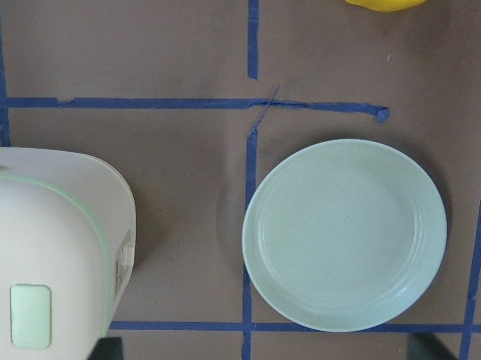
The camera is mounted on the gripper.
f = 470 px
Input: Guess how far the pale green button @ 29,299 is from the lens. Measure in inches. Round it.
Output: 12 inches
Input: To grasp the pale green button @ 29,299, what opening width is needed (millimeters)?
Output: 25 millimeters
